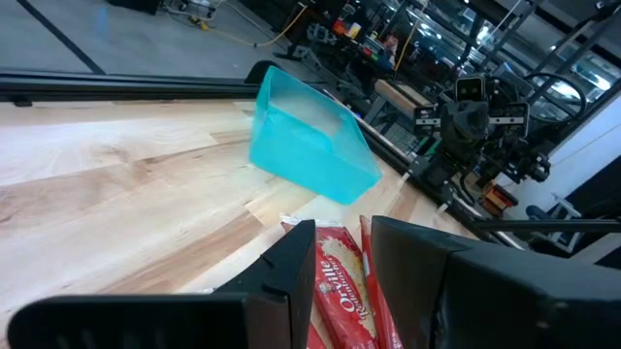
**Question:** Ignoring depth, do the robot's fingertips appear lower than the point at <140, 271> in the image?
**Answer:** no

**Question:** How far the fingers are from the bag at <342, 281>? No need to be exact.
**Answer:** about 22 cm

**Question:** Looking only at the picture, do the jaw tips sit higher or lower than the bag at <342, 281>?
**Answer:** higher

